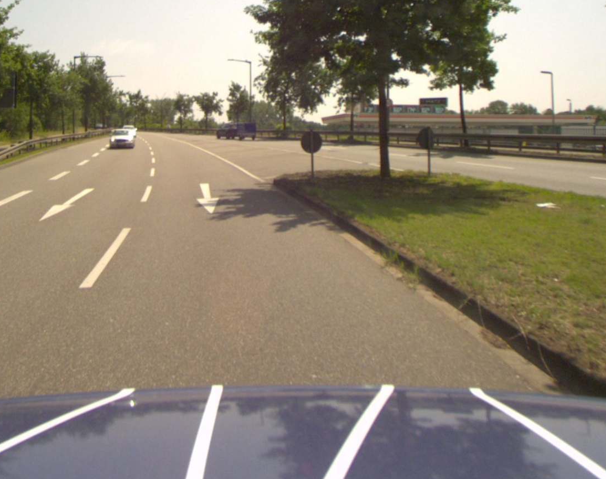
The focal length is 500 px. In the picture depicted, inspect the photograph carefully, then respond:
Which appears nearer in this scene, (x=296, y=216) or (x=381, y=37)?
(x=296, y=216)

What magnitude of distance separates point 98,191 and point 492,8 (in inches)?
435

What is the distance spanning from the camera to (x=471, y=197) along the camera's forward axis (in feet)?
36.0

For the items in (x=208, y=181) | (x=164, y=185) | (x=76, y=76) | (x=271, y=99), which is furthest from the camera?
(x=271, y=99)

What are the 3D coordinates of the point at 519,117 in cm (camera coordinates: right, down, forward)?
(2456, -1454, 6197)

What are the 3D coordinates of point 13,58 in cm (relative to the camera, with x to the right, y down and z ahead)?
(-1246, -750, 1890)

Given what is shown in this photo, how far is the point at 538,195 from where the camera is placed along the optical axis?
11046 mm

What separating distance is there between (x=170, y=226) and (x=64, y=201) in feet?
15.6

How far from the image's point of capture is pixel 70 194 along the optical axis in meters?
13.1

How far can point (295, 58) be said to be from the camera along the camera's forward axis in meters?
11.4

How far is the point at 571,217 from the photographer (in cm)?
893

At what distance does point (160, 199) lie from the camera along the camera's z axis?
1181 centimetres

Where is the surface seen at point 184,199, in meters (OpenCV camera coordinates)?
(-2.91, -0.94, 11.87)

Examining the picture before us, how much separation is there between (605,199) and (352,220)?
6263mm

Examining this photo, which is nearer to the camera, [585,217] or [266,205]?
[585,217]

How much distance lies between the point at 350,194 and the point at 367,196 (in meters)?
0.59

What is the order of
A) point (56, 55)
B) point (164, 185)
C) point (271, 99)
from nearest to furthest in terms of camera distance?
1. point (164, 185)
2. point (56, 55)
3. point (271, 99)

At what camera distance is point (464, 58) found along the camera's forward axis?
1058 cm

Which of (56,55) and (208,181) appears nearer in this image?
(208,181)

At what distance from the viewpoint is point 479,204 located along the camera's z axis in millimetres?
10320

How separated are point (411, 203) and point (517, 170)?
8.61 m

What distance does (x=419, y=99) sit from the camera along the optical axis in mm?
63540

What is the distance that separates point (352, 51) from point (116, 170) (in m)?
10.7
